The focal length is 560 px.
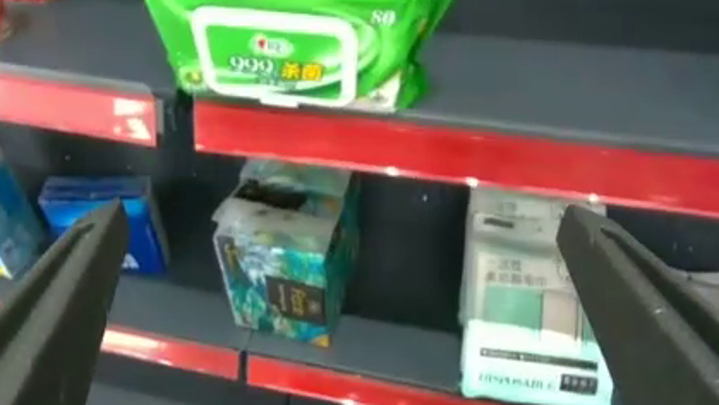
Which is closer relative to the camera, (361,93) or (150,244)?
(361,93)

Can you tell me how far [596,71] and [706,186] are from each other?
5.05 inches

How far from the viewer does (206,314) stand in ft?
2.556

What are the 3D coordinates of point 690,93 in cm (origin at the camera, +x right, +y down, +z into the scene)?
(24.9, -8.1, 46.1)

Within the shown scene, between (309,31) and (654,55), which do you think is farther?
(654,55)

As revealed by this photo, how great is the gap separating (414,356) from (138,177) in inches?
16.98

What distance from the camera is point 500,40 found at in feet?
1.696

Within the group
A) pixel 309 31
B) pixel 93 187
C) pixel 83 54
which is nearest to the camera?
pixel 309 31

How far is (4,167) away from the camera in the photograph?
77.5 centimetres

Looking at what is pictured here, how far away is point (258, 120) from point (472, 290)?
0.386m

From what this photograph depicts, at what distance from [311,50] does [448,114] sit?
112 mm

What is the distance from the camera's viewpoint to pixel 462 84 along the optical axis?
461 mm

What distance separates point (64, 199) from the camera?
0.702 m

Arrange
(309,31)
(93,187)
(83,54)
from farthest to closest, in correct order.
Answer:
(93,187), (83,54), (309,31)

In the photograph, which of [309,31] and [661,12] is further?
[661,12]

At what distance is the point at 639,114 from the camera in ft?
1.430

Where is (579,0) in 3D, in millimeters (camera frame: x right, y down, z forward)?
(206, -190, 574)

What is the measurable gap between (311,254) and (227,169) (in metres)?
0.357

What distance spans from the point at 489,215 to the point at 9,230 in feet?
2.283

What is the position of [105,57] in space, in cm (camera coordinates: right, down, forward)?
(-21.6, -12.4, 47.1)

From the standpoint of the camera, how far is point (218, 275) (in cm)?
82.5

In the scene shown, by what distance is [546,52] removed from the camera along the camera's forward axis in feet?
1.649

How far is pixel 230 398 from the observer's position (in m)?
1.053
